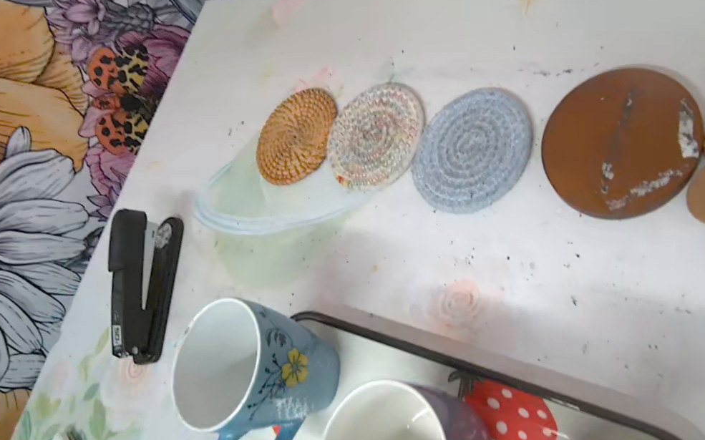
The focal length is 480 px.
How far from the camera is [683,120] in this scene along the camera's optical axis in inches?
11.65

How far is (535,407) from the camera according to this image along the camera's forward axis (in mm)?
296

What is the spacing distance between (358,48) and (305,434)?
368 mm

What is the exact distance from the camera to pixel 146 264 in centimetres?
57.6

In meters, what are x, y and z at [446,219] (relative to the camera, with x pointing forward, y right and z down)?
(0.396, 0.081, 0.001)

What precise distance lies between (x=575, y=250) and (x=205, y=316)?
26.7 cm

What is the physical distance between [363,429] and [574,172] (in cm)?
22.2

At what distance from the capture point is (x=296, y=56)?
0.596 m

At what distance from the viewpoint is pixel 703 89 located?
0.306 metres

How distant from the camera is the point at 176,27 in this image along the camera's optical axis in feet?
2.692

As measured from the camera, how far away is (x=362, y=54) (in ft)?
1.741

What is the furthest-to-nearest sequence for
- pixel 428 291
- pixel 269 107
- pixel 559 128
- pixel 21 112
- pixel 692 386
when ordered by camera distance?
1. pixel 21 112
2. pixel 269 107
3. pixel 428 291
4. pixel 559 128
5. pixel 692 386

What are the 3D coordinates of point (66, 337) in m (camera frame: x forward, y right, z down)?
(0.669, -0.347, 0.138)

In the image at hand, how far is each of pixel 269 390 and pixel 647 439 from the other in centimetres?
23.4

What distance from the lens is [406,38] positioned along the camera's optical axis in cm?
49.9

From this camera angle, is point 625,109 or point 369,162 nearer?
point 625,109

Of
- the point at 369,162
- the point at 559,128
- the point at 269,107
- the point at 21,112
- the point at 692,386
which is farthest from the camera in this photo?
the point at 21,112

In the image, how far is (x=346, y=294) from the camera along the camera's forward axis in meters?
0.432

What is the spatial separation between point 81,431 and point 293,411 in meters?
0.353

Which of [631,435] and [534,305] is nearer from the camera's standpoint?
[631,435]

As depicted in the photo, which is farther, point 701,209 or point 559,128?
point 559,128

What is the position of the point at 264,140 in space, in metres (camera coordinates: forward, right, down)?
(0.568, -0.094, -0.082)

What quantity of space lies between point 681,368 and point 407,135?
0.928ft
